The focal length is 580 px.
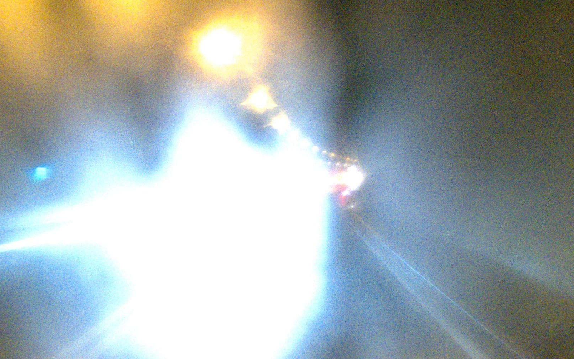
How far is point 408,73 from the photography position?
1611 cm

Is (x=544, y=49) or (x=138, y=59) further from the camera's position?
(x=138, y=59)

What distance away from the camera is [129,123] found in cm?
2288

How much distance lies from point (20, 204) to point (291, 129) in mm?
29455

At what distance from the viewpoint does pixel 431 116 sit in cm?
1475

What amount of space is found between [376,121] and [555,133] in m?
19.2

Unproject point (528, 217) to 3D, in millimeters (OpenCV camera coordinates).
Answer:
(3510, 529, 8286)

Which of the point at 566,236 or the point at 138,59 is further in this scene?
the point at 138,59

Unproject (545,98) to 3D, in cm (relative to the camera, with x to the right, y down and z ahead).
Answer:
(361, -108, 792)

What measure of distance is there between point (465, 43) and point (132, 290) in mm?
7208

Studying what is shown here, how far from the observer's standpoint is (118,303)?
6804 mm

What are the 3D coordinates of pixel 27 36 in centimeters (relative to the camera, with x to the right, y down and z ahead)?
(-595, -313, 1344)

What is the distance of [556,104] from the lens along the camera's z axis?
24.5 ft

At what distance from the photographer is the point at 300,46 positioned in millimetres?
16552

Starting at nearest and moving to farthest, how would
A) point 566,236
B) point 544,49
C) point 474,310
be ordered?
point 474,310 → point 566,236 → point 544,49

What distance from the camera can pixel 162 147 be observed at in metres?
27.9

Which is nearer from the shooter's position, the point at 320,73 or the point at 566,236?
the point at 566,236

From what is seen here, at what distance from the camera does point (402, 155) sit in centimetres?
2011

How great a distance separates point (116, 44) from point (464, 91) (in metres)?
9.66

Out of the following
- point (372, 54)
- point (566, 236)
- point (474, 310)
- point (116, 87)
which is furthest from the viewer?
point (116, 87)

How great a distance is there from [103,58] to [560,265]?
45.1 ft

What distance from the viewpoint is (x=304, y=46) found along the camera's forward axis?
1638 cm

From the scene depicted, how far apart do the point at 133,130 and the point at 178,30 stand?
9.29 m
